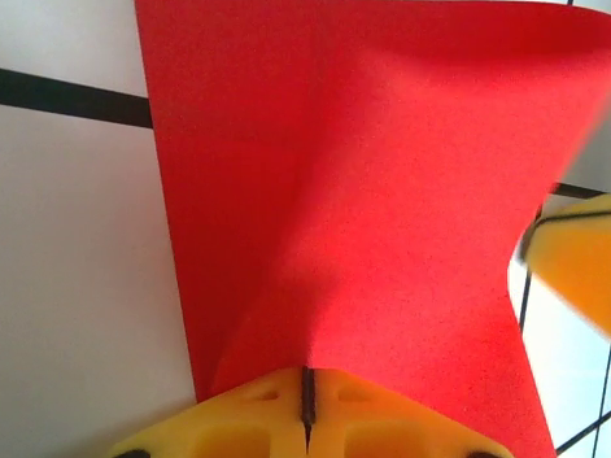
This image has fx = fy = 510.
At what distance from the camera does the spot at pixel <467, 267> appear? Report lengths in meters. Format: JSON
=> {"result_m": 0.124}
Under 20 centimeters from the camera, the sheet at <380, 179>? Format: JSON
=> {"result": true}
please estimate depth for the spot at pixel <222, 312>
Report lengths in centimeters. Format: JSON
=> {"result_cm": 8.2}
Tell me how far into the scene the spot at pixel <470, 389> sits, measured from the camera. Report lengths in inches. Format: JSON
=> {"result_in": 5.1}
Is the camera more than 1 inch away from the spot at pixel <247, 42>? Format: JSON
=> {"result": true}
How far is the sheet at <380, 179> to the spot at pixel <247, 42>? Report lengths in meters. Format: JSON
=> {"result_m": 0.037}
